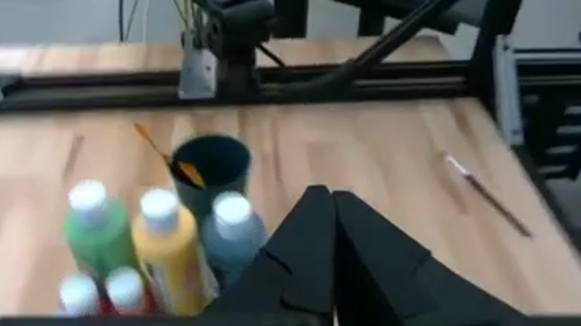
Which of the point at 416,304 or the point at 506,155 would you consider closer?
the point at 416,304

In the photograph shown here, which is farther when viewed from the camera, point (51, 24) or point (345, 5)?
point (51, 24)

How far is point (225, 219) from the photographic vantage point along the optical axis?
0.38m

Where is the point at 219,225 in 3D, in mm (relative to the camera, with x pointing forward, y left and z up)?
(384, 53, -46)

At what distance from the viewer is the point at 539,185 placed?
64.3 cm

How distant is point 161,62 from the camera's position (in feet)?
2.63

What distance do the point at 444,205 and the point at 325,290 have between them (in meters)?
0.58

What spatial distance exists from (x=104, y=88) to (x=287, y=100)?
27.0 cm

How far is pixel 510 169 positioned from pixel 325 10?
547 mm

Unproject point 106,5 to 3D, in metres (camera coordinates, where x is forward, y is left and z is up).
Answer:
(2.619, 0.978, 0.833)

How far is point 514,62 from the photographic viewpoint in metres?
0.72

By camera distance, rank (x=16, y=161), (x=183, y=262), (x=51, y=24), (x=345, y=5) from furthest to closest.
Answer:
1. (x=51, y=24)
2. (x=345, y=5)
3. (x=16, y=161)
4. (x=183, y=262)

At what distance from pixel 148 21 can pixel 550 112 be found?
2062 mm

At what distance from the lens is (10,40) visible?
92.43 inches

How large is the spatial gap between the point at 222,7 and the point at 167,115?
0.18 metres

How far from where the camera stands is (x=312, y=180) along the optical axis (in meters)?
0.64

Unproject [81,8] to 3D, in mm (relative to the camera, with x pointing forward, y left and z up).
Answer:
(2581, 1097, 806)

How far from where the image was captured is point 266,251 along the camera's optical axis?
0.08m

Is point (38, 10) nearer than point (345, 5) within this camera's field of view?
No

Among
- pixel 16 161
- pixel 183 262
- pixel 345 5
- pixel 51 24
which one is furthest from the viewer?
pixel 51 24

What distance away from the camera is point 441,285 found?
0.07 m

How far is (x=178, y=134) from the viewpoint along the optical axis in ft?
2.26

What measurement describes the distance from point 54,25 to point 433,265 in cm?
275.5
